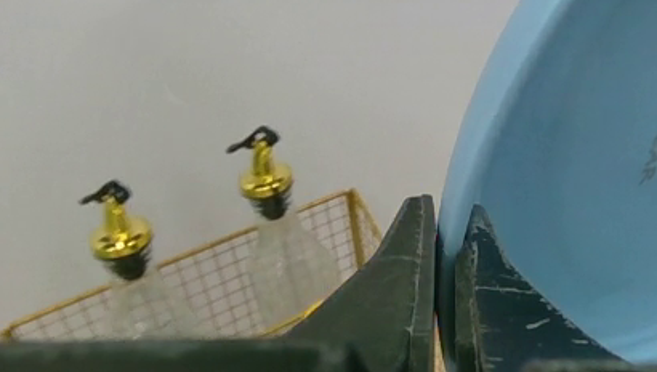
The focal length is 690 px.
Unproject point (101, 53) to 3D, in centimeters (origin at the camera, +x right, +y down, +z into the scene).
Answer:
(-17.1, -10.3, 55.9)

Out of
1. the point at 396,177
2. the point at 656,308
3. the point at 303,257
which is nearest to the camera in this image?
the point at 656,308

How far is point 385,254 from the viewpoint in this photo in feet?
0.366

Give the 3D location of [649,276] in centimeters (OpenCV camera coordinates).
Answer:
(9.5, 2.7, 19.6)

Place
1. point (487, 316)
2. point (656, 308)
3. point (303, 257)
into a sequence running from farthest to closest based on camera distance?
point (303, 257) > point (656, 308) > point (487, 316)

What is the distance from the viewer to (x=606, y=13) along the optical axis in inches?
5.16

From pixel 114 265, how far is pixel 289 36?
10.14 inches

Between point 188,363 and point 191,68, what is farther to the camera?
point 191,68

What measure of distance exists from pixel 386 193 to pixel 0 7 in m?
0.379

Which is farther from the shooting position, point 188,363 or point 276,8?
point 276,8

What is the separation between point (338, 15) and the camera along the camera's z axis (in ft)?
2.015

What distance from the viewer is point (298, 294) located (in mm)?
508

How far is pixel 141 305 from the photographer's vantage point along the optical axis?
0.463m

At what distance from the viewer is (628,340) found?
0.202 m

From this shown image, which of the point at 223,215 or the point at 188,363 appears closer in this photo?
the point at 188,363

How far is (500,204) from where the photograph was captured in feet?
0.468

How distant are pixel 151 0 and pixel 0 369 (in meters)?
0.553

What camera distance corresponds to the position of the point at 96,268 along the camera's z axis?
2.103 ft

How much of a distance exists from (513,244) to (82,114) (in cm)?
48.7

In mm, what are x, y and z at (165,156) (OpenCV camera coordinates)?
(-134, -26, 617)

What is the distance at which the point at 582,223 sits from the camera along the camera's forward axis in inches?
6.58

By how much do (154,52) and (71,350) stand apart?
562mm

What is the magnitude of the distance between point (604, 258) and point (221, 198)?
50.3cm
